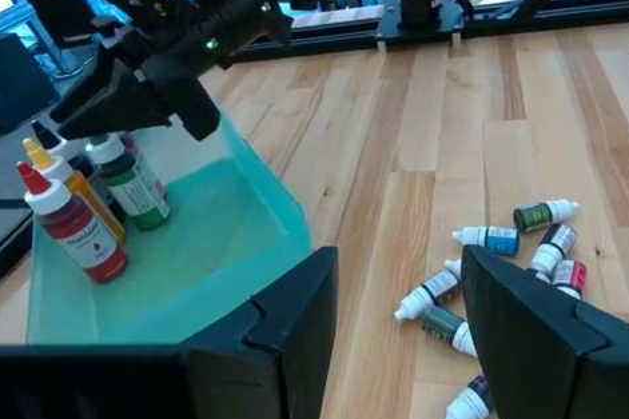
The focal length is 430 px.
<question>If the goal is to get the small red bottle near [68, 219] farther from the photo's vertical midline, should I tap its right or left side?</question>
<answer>right</answer>
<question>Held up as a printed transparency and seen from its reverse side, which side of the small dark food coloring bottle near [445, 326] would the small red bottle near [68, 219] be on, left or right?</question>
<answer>right</answer>
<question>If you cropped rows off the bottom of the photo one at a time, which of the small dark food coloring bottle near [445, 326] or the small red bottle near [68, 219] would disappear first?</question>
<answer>the small dark food coloring bottle</answer>
